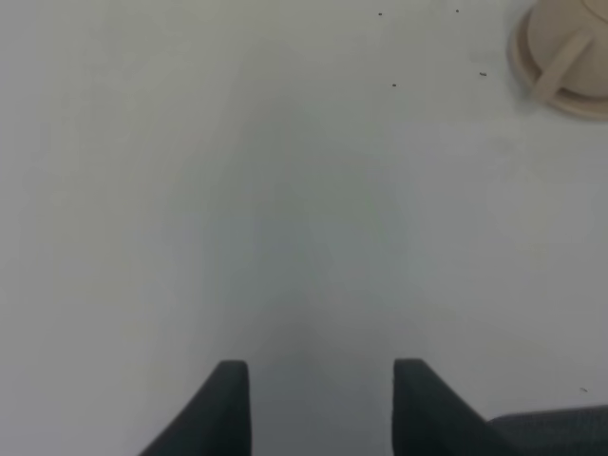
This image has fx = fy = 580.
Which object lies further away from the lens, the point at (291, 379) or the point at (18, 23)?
the point at (18, 23)

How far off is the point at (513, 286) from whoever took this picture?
34.9 cm

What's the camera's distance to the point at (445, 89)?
40.4 cm

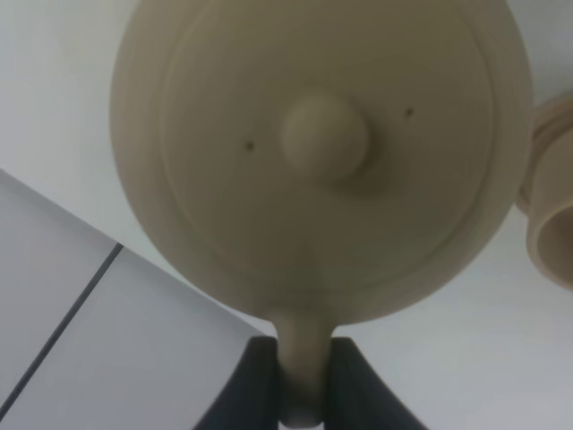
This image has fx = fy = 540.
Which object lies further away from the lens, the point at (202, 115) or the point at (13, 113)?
the point at (13, 113)

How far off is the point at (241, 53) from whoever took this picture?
8.5 cm

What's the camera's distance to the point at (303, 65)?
8.5 cm

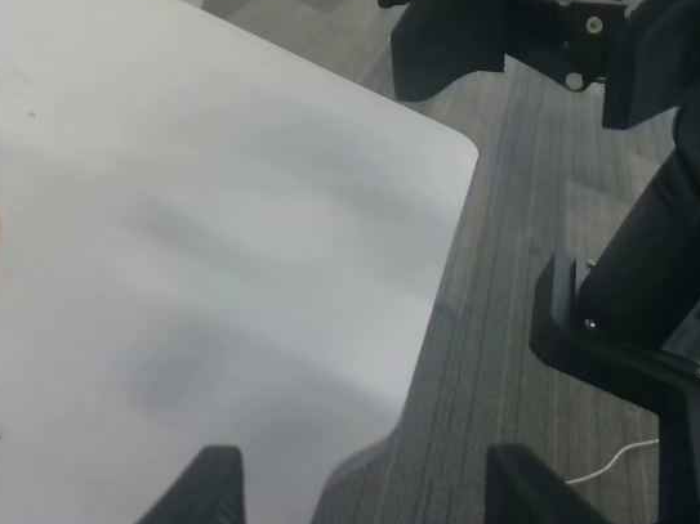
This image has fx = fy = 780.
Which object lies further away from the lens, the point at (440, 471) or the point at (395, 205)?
the point at (440, 471)

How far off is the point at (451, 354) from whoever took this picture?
127.9 cm

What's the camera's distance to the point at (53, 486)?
28.8 cm

